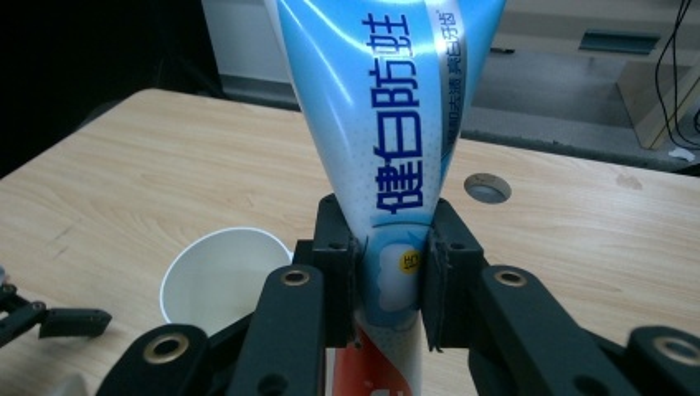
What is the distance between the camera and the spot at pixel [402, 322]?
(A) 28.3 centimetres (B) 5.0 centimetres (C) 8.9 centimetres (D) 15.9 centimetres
C
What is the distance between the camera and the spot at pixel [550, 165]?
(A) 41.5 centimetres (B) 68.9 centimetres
A
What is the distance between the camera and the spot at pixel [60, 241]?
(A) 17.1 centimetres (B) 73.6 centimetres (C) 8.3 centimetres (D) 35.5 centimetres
D
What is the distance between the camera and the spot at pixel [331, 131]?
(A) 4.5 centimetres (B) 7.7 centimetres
B
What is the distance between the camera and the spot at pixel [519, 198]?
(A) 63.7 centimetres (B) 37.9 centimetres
B
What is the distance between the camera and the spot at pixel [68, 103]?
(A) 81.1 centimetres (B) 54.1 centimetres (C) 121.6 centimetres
C
